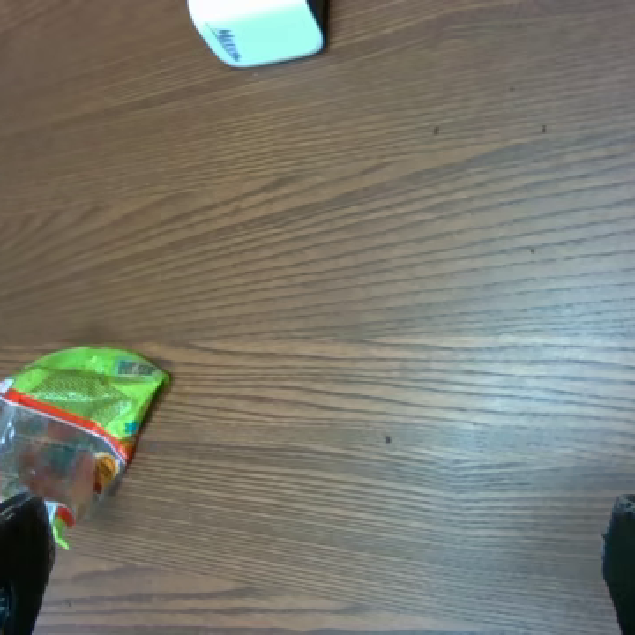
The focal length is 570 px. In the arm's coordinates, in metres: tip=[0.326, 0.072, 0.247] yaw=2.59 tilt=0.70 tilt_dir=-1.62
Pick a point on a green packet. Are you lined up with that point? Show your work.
Green packet: pixel (50, 440)
Going straight down, the gripper lands at: (496, 448)
Error right in the image ≈ -0.295 m
Error up in the image ≈ 0.000 m
Image right, in the arm's axes = (cos(yaw), sin(yaw)) = (cos(2.59), sin(2.59)) = (-0.852, 0.524)
Image up, in the arm's axes = (-sin(yaw), cos(yaw)) = (-0.524, -0.852)
Move = error right × image right + error up × image up = -0.295 × (-0.852, 0.524) + 0.000 × (-0.524, -0.852) = (0.251, -0.155) m
New position = tip + move = (0.326, 0.072) + (0.251, -0.155) = (0.577, -0.083) m
Length of the move = √(0.251² + (-0.155)²) = 0.295 m
Lined up (within 0.02 m)? 0.295 ≥ 0.02, so no
